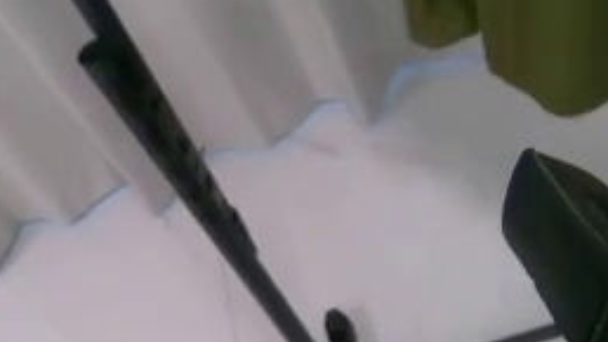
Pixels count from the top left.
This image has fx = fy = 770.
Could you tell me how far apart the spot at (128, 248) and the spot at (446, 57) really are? Roughly 2.1 feet.
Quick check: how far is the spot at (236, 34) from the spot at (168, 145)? ~2.4 feet
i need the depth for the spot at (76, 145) Looks like 4.4 feet.
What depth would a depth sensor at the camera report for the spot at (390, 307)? 3.7 feet from the camera.
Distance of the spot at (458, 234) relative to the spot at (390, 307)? Somewhere around 0.5 feet.
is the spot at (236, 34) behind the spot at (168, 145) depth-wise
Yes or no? Yes
